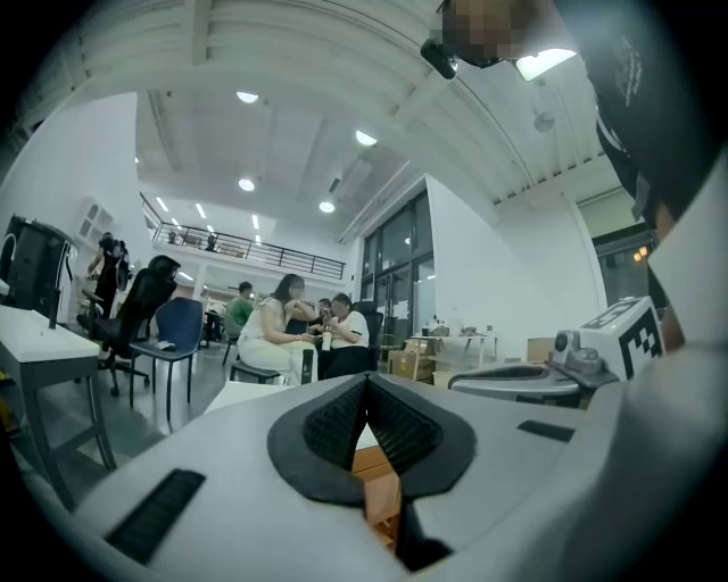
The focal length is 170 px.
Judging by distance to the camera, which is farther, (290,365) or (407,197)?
(407,197)

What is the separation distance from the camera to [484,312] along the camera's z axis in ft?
7.15

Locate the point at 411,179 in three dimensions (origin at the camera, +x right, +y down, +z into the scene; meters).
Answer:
(1.258, -2.962, 4.064)

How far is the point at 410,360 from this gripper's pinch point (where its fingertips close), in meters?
2.55

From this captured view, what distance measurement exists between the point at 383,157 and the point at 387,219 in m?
1.94

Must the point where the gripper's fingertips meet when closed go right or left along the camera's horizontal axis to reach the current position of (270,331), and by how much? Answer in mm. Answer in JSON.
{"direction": "left", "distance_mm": 659}

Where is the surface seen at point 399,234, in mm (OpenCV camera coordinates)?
(1040, -1596, 4840)

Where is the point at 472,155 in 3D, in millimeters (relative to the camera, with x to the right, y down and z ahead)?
(1209, -1500, 1435)

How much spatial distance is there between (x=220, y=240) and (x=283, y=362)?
20.713 ft

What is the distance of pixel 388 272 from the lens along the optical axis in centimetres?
483.4

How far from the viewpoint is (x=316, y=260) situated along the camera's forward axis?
644.5 centimetres

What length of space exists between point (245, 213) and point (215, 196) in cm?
121.6

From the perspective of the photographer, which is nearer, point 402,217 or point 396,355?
point 396,355

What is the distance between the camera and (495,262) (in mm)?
2130

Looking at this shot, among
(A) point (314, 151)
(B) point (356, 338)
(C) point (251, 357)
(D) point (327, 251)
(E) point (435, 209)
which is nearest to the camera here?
(C) point (251, 357)

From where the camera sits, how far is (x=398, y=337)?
408.6 centimetres

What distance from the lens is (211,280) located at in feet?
14.78

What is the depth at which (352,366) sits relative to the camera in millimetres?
1393

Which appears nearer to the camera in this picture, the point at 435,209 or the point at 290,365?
the point at 290,365

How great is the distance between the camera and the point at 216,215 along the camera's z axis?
15.487ft

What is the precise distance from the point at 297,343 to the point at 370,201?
5.01 meters

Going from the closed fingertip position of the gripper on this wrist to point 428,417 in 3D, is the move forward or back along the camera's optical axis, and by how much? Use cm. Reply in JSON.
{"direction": "back", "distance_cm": 4.9}

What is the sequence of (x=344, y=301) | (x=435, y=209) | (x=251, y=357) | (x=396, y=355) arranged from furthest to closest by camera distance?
(x=435, y=209), (x=396, y=355), (x=344, y=301), (x=251, y=357)

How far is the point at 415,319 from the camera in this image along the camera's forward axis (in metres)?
3.76

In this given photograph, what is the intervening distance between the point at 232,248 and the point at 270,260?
142.5 cm

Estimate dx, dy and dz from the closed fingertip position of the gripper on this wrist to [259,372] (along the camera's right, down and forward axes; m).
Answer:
(-0.675, 0.481, 0.828)

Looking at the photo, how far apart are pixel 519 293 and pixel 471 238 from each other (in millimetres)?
1194
